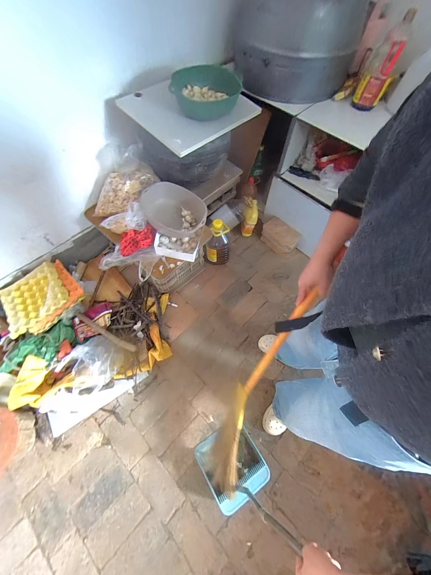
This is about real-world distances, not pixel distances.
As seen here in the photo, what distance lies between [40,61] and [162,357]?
124.3 cm

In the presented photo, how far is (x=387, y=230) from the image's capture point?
21.5 centimetres

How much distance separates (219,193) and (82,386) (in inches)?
46.81

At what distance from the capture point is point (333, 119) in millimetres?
982

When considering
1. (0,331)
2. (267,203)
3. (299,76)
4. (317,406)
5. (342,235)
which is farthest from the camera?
(267,203)

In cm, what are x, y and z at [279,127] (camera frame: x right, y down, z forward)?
(37.1, -92.8, 124.4)

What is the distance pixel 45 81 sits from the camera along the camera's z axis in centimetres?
84.6

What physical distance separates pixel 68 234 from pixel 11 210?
241mm

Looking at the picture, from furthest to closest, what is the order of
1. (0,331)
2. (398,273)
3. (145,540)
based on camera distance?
(0,331) → (145,540) → (398,273)

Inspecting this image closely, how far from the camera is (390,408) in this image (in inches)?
8.08

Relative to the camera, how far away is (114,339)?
1.092 m

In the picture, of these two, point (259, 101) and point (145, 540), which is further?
point (259, 101)

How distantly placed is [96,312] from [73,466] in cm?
66.8

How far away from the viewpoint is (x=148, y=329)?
1109 millimetres

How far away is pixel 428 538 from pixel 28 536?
1.519m

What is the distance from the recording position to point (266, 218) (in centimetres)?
146.0

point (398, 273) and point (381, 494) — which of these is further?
point (381, 494)

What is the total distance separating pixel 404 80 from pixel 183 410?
5.807 ft

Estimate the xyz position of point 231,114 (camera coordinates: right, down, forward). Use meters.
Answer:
(0.066, -0.714, 0.884)

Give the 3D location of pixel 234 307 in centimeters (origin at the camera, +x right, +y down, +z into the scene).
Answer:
(11.3, 11.6, 126.0)

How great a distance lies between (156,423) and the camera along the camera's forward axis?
975mm

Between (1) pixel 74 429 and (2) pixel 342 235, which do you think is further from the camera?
(1) pixel 74 429

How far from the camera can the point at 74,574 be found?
754 mm
